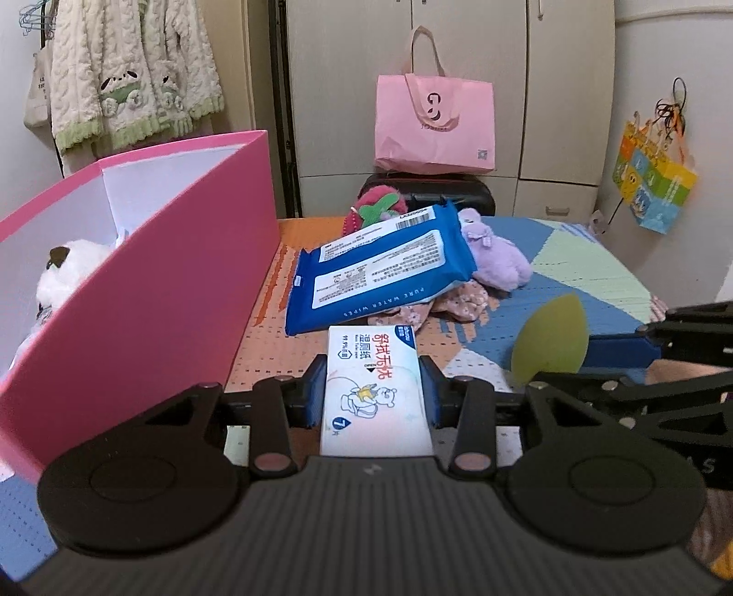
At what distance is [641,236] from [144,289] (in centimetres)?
112.4

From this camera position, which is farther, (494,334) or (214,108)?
(214,108)

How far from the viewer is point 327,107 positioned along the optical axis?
34.59 inches

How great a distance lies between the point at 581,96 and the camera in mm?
813

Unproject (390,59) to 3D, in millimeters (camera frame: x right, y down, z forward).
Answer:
(56, -615, 798)

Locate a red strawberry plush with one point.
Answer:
(378,211)

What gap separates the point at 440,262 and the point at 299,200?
3.051ft

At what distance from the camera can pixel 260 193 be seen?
25.6 centimetres

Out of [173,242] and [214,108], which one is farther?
[214,108]

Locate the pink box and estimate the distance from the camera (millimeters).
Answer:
(151, 294), 111 millimeters

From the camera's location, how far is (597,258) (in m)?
0.297

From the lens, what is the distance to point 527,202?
1033 mm

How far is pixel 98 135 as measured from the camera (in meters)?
0.537

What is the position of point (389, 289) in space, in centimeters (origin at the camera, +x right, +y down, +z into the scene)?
(1.1, 0.4, 20.3)

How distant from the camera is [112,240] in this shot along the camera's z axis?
0.984ft

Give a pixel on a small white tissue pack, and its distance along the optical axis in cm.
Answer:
[376, 390], 13.2 cm

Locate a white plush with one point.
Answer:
(69, 271)

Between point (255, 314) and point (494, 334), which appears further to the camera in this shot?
point (255, 314)

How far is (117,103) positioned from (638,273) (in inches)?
58.70

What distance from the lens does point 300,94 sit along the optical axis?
855mm
